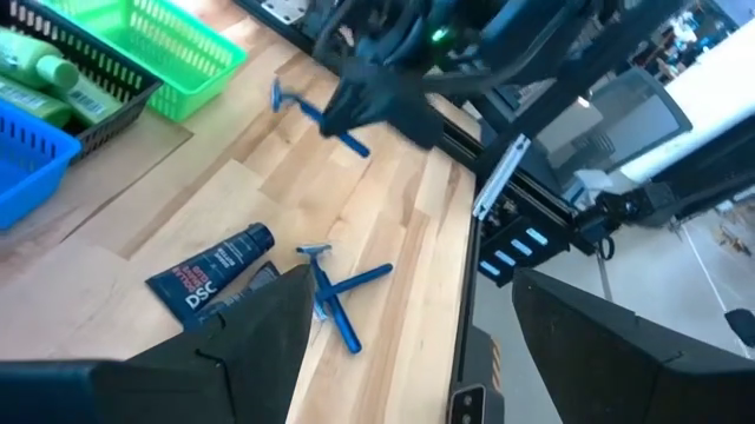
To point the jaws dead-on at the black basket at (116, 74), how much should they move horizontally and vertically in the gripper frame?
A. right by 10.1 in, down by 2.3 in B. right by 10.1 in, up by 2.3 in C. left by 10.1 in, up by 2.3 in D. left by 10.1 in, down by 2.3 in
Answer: C
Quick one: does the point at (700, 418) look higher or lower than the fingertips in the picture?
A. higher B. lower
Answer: B
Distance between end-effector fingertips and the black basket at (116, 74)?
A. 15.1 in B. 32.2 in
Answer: A
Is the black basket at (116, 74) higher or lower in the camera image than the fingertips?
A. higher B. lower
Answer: A
